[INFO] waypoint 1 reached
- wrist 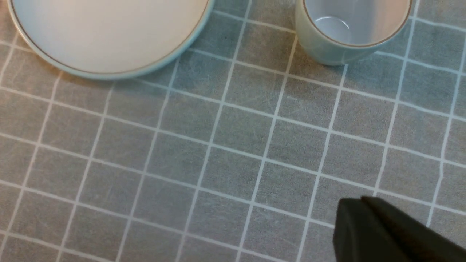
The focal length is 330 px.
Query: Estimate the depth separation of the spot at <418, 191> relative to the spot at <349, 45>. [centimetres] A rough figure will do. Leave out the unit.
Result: 6
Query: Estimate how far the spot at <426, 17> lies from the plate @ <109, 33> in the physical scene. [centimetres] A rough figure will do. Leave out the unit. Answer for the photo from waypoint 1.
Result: 28
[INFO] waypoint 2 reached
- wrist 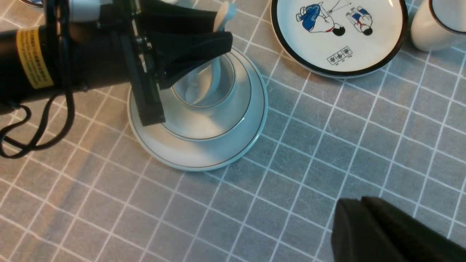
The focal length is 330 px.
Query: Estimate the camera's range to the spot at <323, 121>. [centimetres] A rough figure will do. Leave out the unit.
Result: 45
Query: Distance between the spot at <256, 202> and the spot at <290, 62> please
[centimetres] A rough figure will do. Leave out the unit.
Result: 20
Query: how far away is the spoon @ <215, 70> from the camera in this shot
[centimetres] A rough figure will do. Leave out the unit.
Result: 35
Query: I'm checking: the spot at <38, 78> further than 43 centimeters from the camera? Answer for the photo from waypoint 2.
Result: No
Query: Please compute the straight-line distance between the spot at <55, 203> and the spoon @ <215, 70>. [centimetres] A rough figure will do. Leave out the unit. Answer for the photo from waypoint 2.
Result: 26
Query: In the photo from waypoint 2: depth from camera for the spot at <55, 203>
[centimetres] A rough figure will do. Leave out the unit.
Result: 42
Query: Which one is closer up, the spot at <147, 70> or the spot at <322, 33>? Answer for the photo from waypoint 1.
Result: spot at <322, 33>
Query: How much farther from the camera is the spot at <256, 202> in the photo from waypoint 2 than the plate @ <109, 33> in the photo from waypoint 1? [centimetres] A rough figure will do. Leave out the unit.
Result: 13
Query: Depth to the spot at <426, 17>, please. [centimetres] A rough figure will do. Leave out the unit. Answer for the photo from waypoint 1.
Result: 30
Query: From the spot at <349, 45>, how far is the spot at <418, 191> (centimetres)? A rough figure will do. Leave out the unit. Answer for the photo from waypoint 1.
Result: 14
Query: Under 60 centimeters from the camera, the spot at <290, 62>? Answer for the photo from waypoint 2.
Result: Yes
